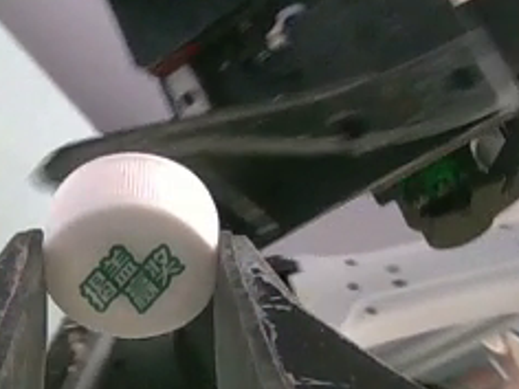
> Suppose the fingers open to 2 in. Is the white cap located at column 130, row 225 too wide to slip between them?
no
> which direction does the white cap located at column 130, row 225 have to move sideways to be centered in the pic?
right
